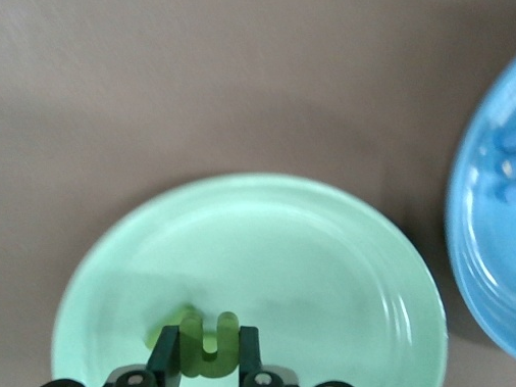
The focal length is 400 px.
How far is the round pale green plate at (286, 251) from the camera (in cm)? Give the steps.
Actual size ≈ 17.9 cm
Edge pixels: (76, 270), (444, 313)
Apparent size = √((444 - 76)² + (313 - 270)²) = 371 px
Distance = focal length × actual size / apparent size = 400 × 17.9 / 371 = 19.3 cm
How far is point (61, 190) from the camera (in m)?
0.199
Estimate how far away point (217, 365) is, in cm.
15.1
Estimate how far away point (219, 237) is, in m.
0.203
